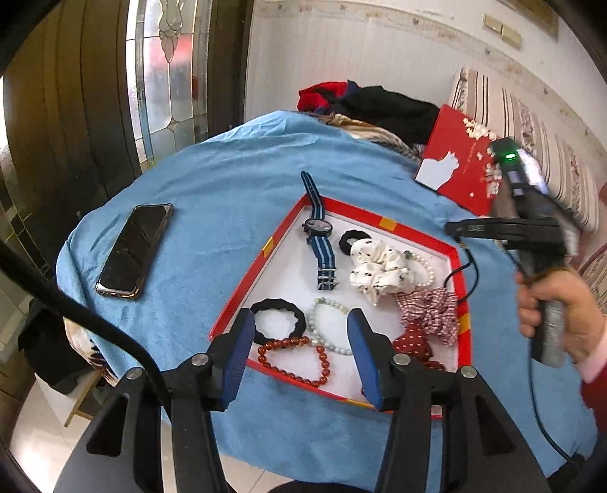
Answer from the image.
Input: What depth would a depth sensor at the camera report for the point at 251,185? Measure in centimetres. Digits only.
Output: 38.9
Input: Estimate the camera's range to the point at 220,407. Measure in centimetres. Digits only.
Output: 6.3
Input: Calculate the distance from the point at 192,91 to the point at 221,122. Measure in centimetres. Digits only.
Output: 24.1
